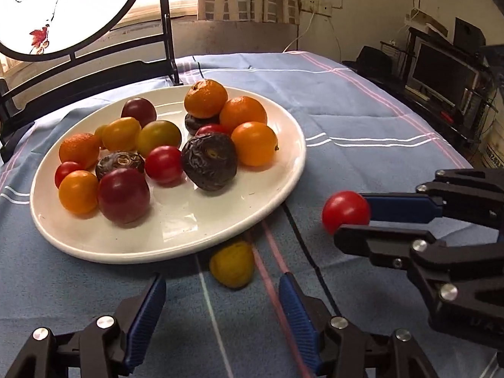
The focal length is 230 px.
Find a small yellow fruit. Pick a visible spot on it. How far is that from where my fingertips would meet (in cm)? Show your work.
Where the fingertips would meet: pixel (221, 279), depth: about 13.1 cm
Small yellow fruit: pixel (233, 264), depth: about 12.3 cm
Forward = object depth - fingertip depth = 12.3 - 13.1 = -0.8 cm
Right of the fingertips: about 0.6 cm
Down from the fingertips: about -1.1 cm
Total distance = sqrt(forward^2 + right^2 + down^2) = sqrt((-0.8)^2 + 0.6^2 + (-1.1)^2) = 1.5 cm
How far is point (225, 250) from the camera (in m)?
0.126
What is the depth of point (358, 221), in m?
0.112
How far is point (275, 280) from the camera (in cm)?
13.8
